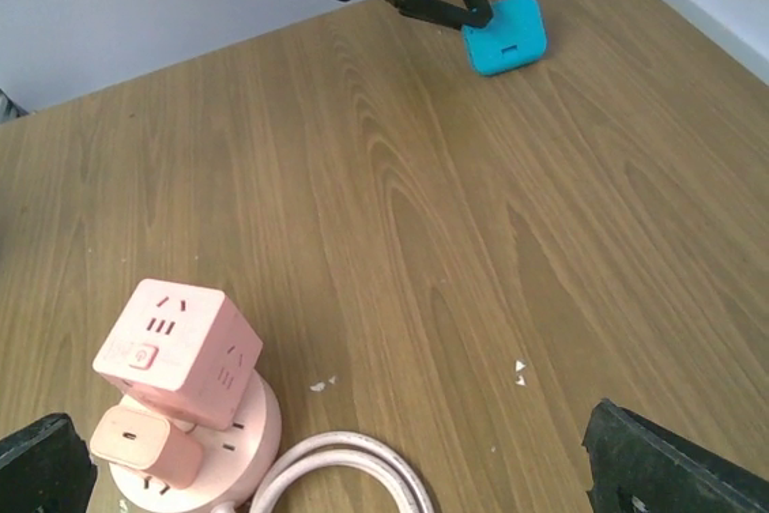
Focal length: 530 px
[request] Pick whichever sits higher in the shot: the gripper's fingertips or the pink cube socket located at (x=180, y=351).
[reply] the pink cube socket located at (x=180, y=351)
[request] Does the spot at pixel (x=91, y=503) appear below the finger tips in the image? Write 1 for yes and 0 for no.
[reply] 1
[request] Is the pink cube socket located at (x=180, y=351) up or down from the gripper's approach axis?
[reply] down
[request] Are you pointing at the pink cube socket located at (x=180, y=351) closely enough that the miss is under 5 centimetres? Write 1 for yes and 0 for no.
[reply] 0
